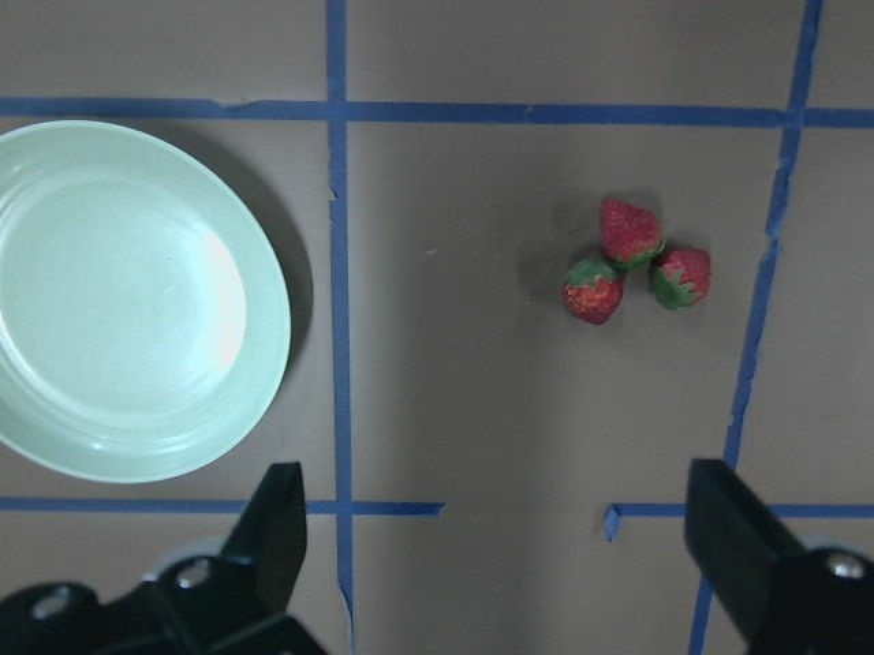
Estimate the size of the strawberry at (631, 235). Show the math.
Actual size: about 3.3 cm
Edge pixels: (631, 205), (631, 268)
Size in pixels = 268 - 205 = 63 px
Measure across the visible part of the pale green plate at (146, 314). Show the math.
Actual size: about 19.4 cm
Edge pixels: (145, 135), (145, 481)
Size in pixels = 481 - 135 = 346 px
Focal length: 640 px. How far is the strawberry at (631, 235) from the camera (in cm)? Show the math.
Distance = focal length * actual size / size in pixels = 640 * 3.3 / 63 = 33.5 cm
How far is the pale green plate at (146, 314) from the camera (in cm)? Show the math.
Distance = focal length * actual size / size in pixels = 640 * 19.4 / 346 = 35.9 cm
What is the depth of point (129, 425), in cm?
37.5
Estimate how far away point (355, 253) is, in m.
0.354
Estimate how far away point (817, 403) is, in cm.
38.3
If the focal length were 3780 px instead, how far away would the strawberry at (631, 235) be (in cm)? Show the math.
Distance = focal length * actual size / size in pixels = 3780 * 3.3 / 63 = 198.0 cm
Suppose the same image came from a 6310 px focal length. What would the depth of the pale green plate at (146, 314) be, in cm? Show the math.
Distance = focal length * actual size / size in pixels = 6310 * 19.4 / 346 = 353.8 cm
